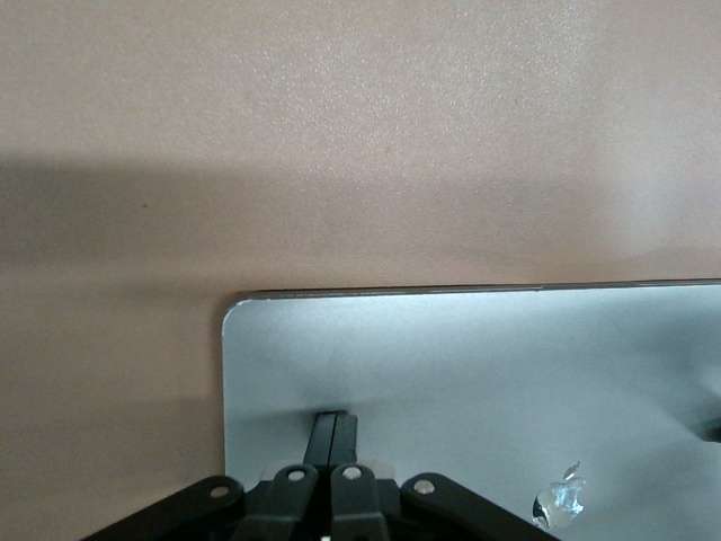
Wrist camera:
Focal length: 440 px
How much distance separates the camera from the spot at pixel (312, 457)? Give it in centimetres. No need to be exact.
13cm.
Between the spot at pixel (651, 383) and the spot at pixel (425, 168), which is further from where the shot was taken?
The spot at pixel (651, 383).
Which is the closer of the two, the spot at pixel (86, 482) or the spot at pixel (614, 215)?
The spot at pixel (86, 482).
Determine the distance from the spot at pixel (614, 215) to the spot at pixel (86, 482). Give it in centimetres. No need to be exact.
23cm.
